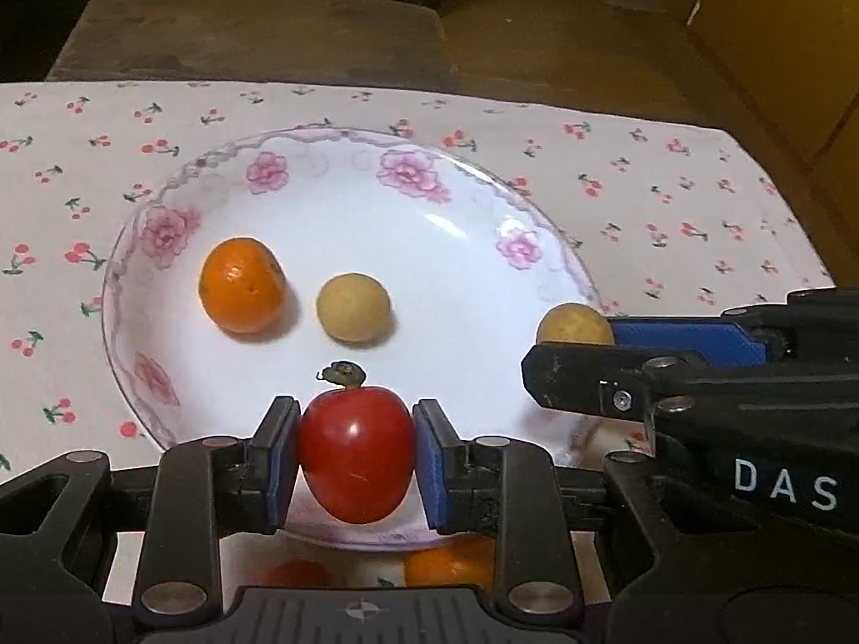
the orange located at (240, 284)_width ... 3.1 cm
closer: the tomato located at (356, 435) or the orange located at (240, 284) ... the tomato
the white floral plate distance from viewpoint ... 27.2 cm
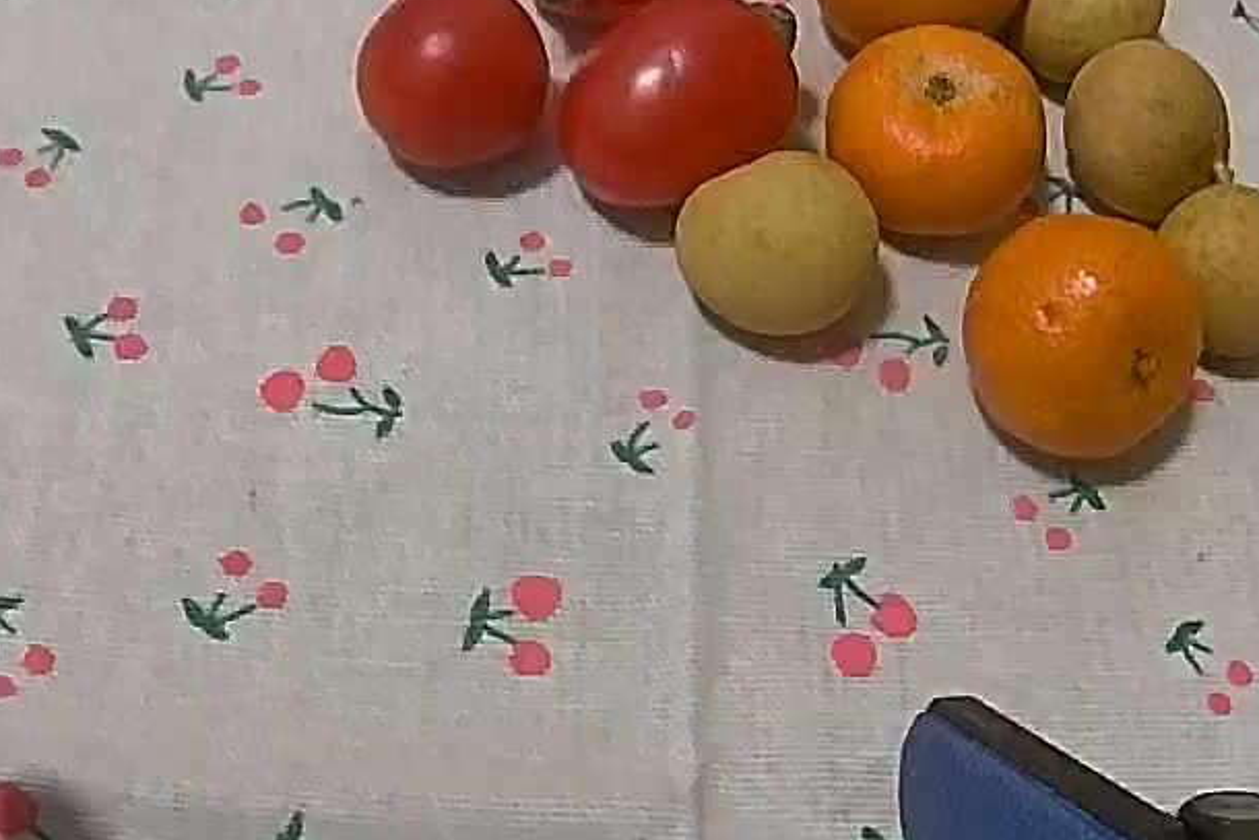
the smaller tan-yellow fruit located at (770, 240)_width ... 2.8 cm
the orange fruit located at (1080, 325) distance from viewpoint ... 19.1 cm
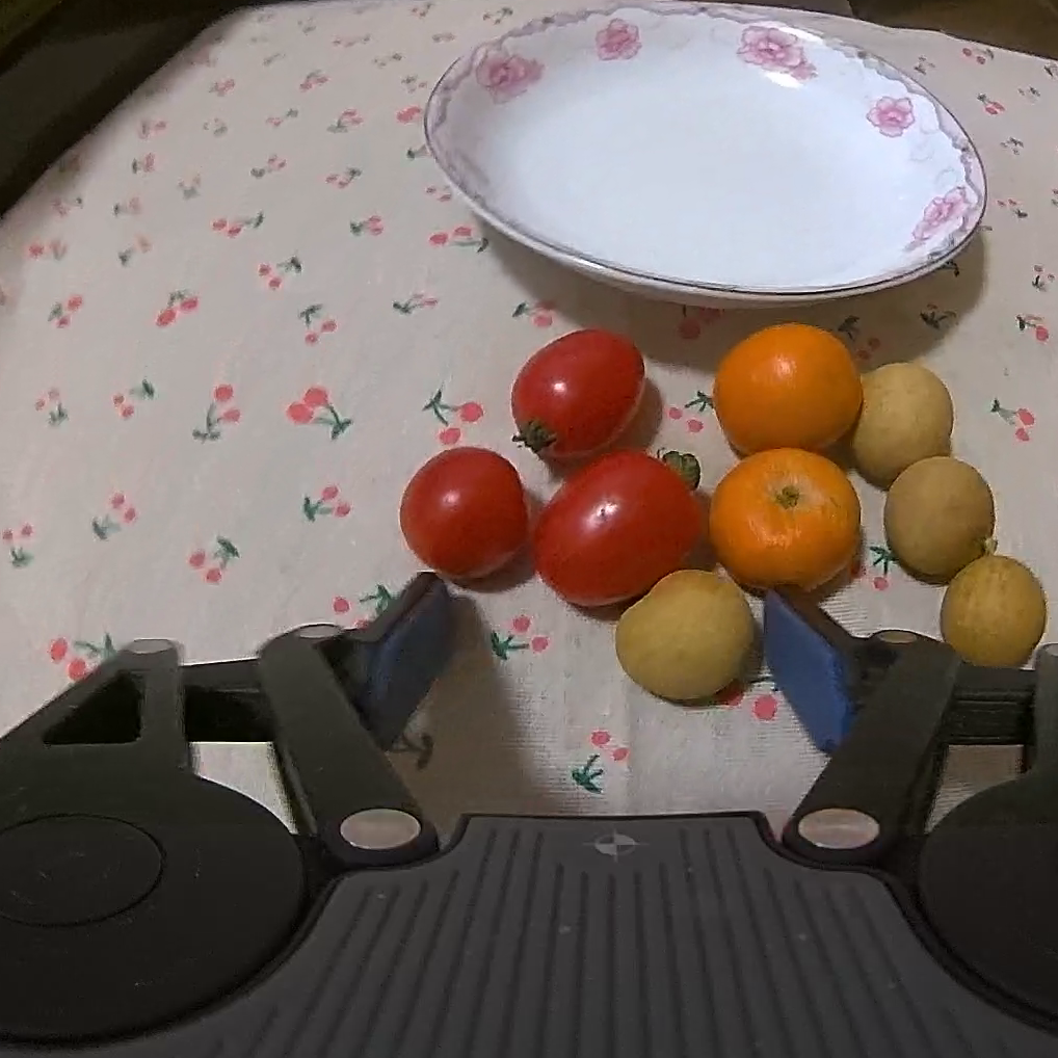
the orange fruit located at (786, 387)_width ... 3.6 cm
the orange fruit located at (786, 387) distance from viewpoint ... 17.7 cm
